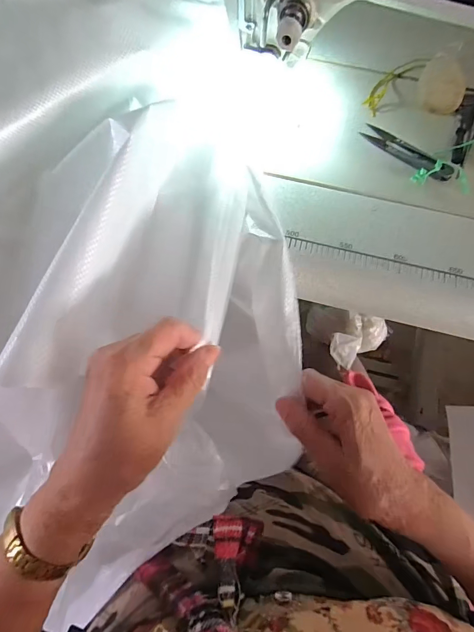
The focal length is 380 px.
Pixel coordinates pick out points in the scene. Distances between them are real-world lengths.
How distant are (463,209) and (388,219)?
7.7 centimetres

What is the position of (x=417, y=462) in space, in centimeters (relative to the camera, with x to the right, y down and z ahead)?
(21.7, 17.6, 45.9)

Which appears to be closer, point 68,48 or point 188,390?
point 188,390

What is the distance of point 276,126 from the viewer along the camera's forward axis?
0.386 m

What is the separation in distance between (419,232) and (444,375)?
706mm

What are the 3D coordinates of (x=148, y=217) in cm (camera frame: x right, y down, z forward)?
(-7.6, -8.4, 32.6)

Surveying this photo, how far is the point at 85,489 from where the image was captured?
0.705ft

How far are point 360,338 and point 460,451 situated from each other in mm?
290

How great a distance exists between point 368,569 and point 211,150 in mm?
382

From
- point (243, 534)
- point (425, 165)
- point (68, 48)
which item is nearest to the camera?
point (243, 534)

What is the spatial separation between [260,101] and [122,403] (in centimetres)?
33.2

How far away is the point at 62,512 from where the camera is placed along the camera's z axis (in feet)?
0.700

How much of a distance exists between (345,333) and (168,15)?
0.395 metres

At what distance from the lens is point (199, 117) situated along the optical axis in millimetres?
358

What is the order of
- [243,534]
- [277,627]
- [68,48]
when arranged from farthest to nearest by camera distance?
[68,48] > [243,534] > [277,627]

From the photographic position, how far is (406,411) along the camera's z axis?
0.879m

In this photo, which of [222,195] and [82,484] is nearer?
[82,484]

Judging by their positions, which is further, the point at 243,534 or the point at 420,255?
the point at 420,255

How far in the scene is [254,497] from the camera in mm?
346

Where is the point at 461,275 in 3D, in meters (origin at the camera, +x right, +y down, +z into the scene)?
(0.199, -0.036, 0.337)

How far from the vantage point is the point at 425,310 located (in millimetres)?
342

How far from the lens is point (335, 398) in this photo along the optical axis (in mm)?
273

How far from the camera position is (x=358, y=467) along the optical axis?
25.9 centimetres
